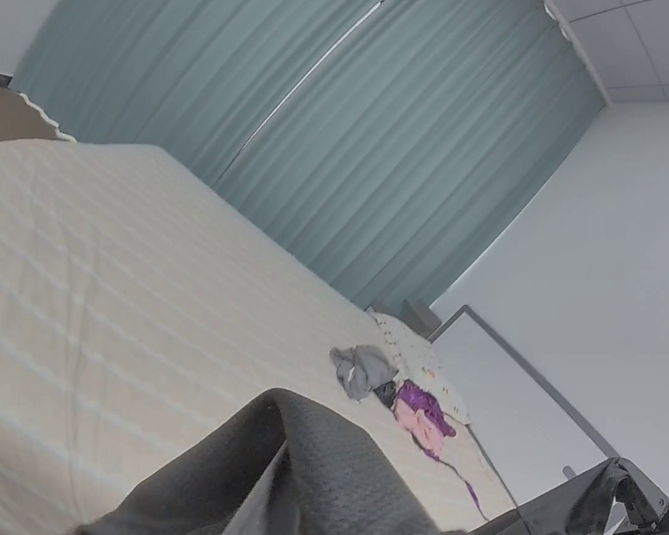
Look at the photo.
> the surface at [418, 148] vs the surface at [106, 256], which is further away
Probably the surface at [418, 148].
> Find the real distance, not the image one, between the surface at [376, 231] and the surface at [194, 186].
About 1.16 m.
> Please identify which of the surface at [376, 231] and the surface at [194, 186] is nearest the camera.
I'd say the surface at [194, 186].
